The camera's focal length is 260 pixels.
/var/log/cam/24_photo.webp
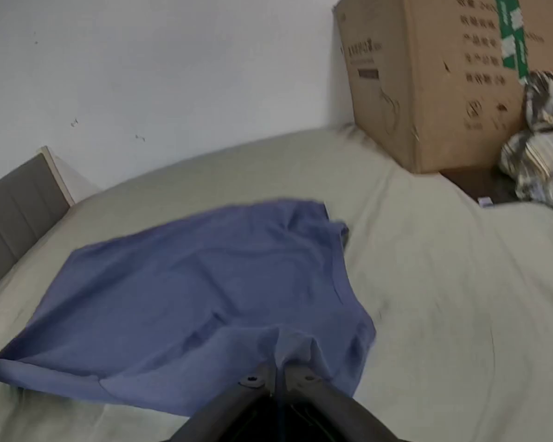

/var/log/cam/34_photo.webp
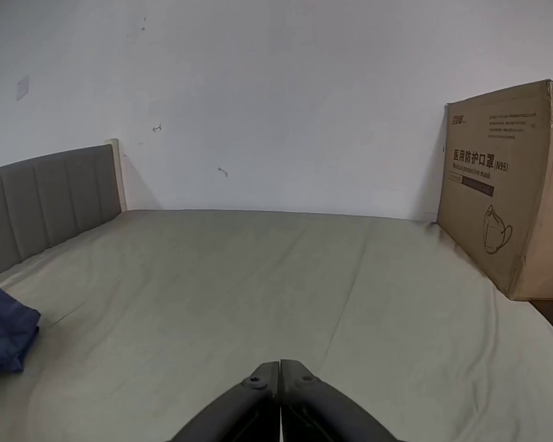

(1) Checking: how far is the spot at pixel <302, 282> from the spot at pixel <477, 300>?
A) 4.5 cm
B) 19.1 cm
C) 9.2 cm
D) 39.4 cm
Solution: D
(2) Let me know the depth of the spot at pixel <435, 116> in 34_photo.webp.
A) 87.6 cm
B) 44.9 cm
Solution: A
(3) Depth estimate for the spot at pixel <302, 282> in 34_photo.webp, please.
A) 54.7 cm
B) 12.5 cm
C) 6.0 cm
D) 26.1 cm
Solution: A
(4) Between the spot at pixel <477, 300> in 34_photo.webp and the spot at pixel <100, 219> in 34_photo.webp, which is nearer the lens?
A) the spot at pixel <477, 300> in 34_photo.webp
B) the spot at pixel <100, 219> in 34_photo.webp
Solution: A
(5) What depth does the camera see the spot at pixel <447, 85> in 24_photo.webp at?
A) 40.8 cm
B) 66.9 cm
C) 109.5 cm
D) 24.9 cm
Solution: A
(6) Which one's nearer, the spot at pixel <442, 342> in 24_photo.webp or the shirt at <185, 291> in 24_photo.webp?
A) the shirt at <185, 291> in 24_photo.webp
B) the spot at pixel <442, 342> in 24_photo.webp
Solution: B
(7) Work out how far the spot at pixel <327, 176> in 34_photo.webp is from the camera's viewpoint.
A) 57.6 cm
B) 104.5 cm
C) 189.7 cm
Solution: B
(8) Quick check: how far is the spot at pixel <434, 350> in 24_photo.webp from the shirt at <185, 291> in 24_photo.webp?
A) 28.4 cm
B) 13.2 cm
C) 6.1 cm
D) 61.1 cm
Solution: A
